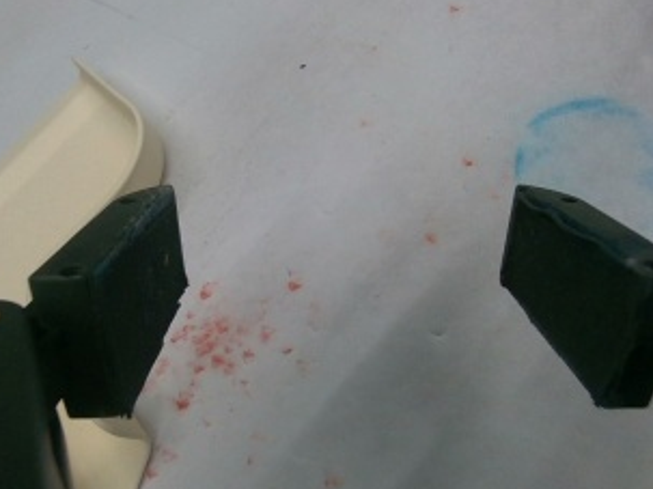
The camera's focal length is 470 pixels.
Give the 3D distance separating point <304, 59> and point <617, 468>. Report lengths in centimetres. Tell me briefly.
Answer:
A straight line from point <304, 59> to point <617, 468> would be 17.4 cm long.
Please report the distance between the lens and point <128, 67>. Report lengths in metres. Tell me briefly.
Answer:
From where the picture was taken, point <128, 67> is about 0.231 m away.
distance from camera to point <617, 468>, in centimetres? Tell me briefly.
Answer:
The distance from the camera to point <617, 468> is 10.8 cm.
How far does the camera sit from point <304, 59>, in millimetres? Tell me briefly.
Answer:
From the viewpoint of this photo, point <304, 59> is 196 mm away.
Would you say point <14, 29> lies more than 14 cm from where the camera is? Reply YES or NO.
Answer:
YES
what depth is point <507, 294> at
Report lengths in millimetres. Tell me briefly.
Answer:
The depth of point <507, 294> is 132 mm.
